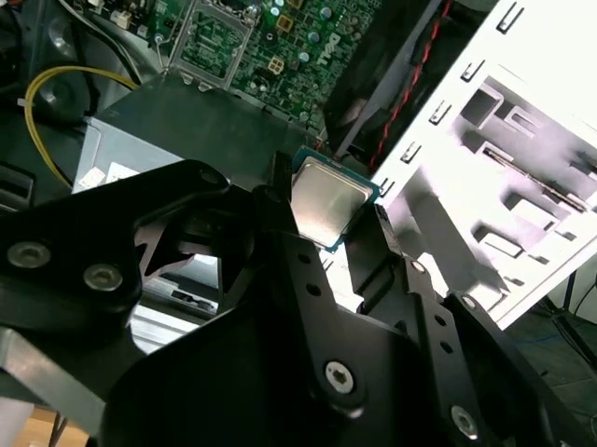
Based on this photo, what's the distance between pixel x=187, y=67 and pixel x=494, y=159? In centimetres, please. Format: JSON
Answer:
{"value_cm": 27.8}
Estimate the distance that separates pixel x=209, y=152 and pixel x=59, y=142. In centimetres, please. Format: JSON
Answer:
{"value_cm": 21.7}
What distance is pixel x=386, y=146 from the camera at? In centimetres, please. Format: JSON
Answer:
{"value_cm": 18.5}
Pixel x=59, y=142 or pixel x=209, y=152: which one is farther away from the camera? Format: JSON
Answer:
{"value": "pixel x=59, y=142"}
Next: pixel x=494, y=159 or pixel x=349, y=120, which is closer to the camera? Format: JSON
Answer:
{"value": "pixel x=349, y=120"}
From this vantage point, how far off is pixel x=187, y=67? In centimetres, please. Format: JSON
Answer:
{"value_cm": 28.5}
